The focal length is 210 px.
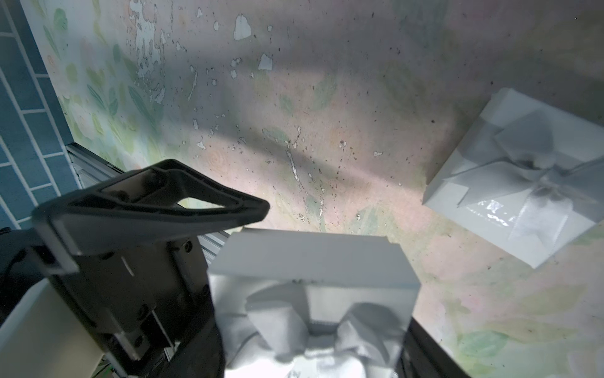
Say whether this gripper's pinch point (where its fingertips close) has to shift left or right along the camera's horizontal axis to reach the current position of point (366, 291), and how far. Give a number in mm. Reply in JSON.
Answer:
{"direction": "right", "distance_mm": 20}

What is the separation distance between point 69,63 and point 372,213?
0.535 m

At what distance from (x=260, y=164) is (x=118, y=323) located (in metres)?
0.175

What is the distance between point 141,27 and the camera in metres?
0.254

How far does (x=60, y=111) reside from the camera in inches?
18.37

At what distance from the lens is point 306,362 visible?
7.8 centimetres

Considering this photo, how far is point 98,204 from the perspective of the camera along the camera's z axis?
98mm

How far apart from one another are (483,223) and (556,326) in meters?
0.125

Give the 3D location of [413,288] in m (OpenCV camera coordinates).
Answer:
(0.037, 0.029, 0.072)

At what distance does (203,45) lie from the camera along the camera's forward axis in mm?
224

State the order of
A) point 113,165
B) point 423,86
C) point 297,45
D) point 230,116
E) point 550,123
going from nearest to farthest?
point 550,123 → point 423,86 → point 297,45 → point 230,116 → point 113,165

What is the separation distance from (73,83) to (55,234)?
47.1 cm

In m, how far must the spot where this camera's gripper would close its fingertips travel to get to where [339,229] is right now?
0.142

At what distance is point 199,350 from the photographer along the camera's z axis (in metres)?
0.071

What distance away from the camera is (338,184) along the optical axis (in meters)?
0.211

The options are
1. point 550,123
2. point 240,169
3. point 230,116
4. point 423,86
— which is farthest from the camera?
point 240,169

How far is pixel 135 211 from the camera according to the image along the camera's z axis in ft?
0.324

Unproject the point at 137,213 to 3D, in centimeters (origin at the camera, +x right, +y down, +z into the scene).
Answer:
(-7.6, 0.8, 9.7)

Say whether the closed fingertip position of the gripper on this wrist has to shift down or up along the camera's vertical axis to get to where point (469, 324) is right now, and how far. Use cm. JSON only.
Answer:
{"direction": "down", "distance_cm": 6.4}

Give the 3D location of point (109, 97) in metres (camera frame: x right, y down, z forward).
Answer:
(-0.316, -0.148, 0.342)

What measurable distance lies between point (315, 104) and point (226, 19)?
0.382ft

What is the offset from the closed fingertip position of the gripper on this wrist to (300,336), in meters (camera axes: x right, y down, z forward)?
(-0.002, -0.003, -0.018)

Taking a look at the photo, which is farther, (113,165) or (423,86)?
(113,165)

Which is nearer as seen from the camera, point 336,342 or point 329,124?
point 336,342

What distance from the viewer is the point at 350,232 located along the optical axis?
22.6cm

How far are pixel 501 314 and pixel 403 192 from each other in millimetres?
131

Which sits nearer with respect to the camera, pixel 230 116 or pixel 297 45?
pixel 297 45
